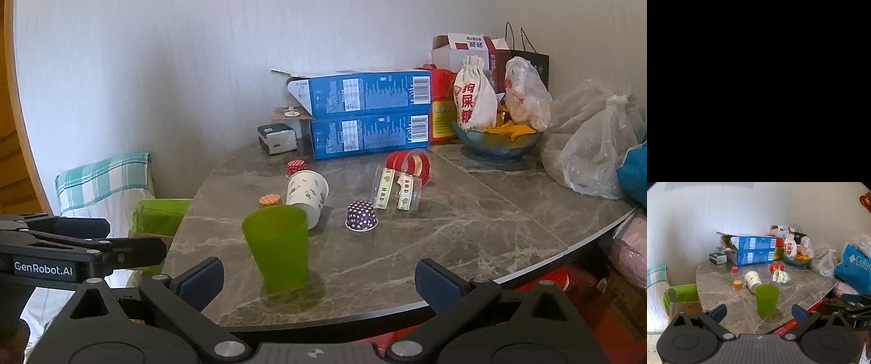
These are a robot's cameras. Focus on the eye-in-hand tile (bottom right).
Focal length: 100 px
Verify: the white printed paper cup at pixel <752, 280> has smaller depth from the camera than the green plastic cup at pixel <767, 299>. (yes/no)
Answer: no
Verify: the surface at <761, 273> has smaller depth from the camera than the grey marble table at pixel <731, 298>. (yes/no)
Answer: no
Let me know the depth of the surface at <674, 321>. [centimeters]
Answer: Looks like 6.2 cm.
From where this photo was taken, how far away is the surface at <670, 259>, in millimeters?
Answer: It's 598 mm away.
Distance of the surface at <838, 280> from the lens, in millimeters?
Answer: Approximately 617 mm.
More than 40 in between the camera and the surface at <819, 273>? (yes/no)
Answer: no
